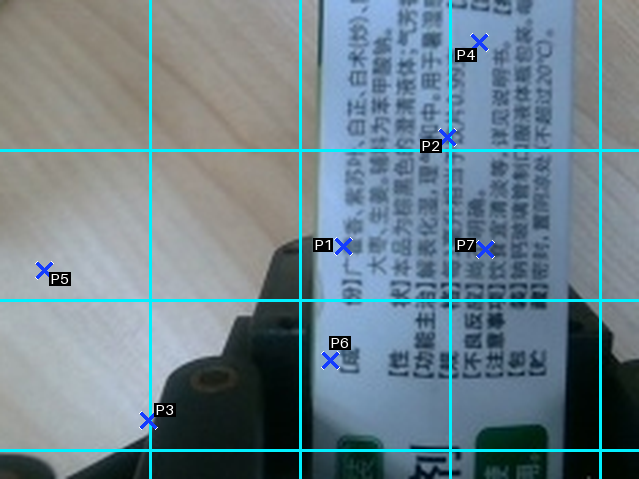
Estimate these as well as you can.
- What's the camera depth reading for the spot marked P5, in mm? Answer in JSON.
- {"value_mm": 194}
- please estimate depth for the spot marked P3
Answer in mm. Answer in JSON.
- {"value_mm": 192}
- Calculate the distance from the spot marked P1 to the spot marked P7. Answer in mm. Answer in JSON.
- {"value_mm": 17}
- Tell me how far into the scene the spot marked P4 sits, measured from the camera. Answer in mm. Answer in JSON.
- {"value_mm": 71}
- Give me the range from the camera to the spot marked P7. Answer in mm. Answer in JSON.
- {"value_mm": 70}
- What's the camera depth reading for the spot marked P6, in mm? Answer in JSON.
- {"value_mm": 71}
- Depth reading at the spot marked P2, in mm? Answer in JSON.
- {"value_mm": 71}
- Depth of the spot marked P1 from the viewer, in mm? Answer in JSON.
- {"value_mm": 71}
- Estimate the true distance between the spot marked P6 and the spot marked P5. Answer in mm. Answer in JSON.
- {"value_mm": 152}
